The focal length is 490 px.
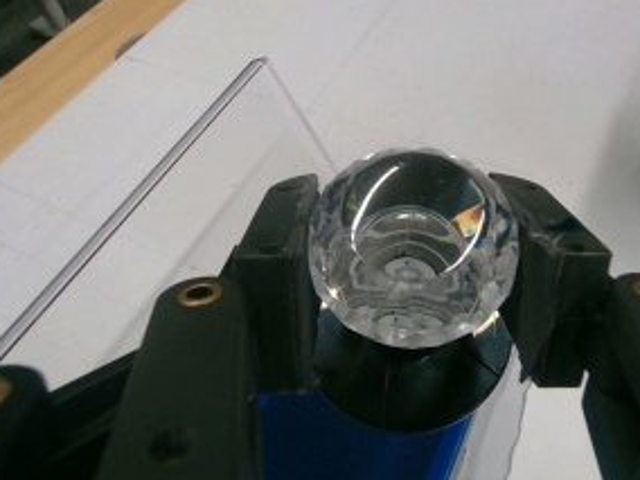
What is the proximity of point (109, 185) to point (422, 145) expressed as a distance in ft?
0.584

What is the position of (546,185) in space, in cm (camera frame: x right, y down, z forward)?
(11.9, -2.8, 24.5)

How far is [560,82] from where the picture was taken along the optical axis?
0.934 ft

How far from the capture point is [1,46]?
163.3cm

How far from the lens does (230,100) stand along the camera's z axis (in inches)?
6.95

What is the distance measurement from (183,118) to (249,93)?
14.3 centimetres

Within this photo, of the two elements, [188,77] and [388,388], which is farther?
[188,77]

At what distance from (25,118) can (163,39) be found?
10.8cm

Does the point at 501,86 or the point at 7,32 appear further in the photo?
the point at 7,32

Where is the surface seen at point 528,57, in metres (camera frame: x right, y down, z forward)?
(0.133, -0.117, 0.300)

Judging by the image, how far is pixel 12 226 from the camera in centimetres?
28.4

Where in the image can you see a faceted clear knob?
(411, 242)

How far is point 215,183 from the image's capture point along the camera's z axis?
245 mm

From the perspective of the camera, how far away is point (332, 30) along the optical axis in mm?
344

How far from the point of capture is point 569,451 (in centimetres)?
17.6

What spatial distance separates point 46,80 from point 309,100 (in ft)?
0.690

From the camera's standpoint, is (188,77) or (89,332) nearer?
(89,332)

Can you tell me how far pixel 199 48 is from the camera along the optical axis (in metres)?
0.352
